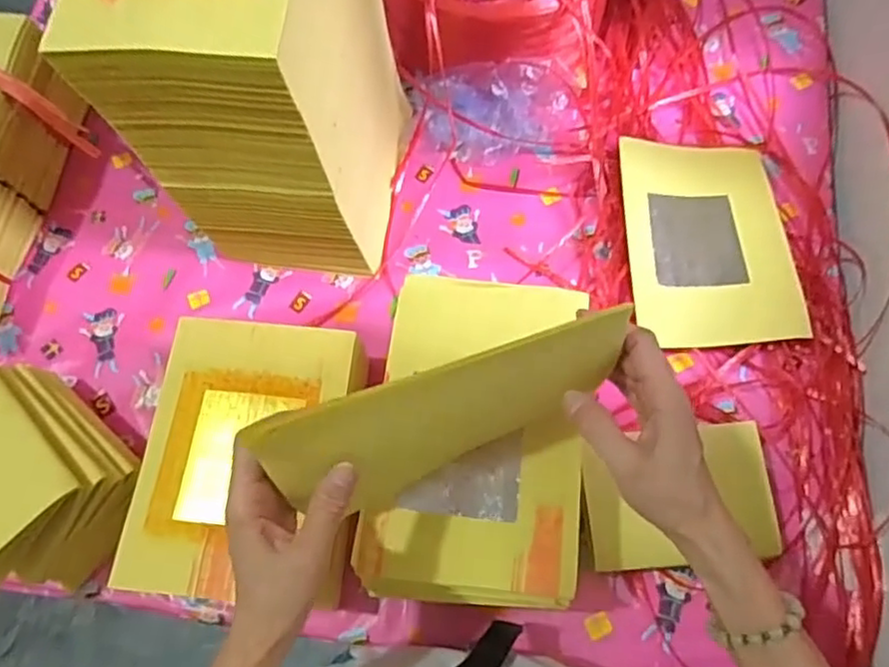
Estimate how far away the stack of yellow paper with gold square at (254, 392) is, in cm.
58.5
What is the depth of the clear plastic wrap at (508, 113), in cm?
72.5
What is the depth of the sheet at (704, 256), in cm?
66.7
